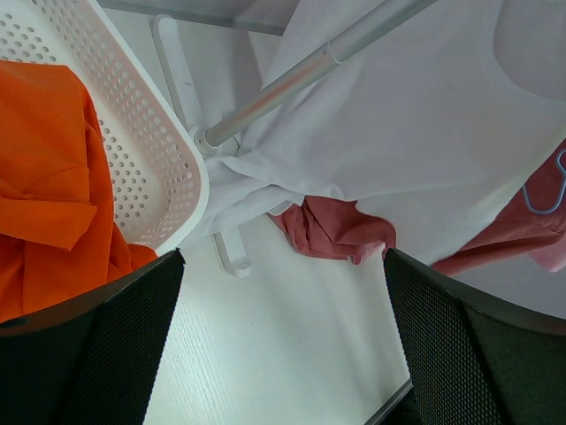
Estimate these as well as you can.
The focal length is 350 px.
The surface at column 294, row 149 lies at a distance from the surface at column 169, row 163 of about 0.165 m.
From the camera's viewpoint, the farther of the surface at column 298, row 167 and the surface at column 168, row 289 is the surface at column 298, row 167.
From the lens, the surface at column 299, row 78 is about 0.332 m away.
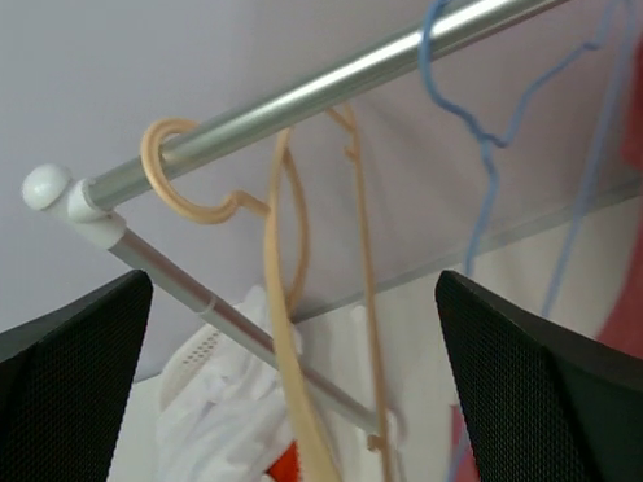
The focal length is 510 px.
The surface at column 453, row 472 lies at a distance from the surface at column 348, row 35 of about 0.479 m.
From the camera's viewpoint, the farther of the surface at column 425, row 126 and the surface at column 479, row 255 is the surface at column 479, row 255.
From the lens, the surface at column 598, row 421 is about 0.073 m away.
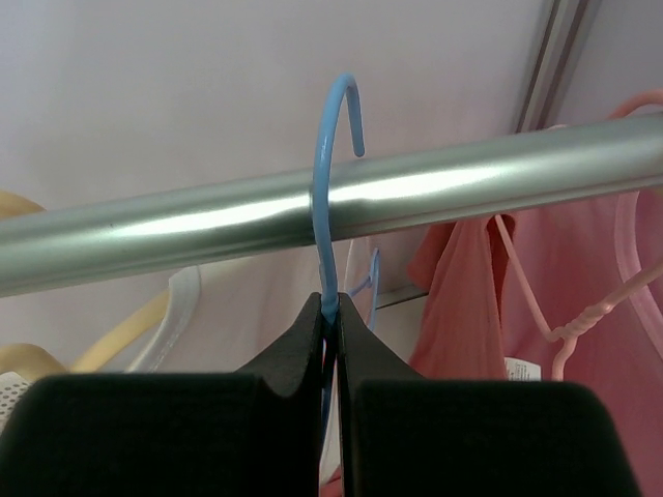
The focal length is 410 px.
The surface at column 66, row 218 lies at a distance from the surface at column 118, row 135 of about 0.272 m.
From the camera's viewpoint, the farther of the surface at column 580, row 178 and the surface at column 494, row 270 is the surface at column 494, row 270.
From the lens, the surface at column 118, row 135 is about 0.343 m away.
